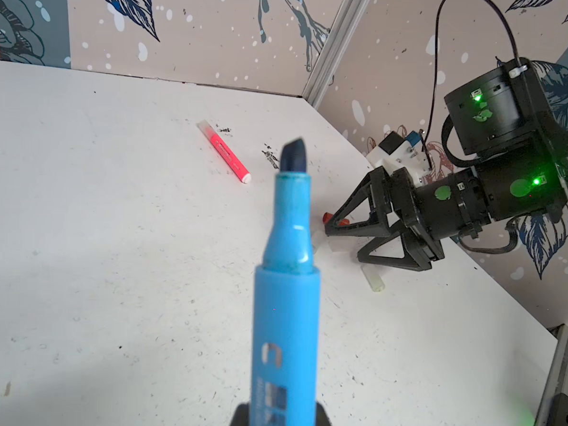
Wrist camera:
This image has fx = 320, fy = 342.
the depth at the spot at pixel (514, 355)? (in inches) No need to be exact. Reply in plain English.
Its depth is about 18 in.
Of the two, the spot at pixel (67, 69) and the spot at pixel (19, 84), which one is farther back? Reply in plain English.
The spot at pixel (67, 69), I'd say.
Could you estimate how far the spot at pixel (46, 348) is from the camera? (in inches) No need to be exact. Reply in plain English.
Somewhere near 9 in.
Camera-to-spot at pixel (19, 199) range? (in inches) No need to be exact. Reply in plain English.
Around 12 in.
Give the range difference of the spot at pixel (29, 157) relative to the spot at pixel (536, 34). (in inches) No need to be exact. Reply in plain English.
About -9 in.
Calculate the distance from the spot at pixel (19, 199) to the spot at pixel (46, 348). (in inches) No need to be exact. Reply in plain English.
Roughly 6 in.
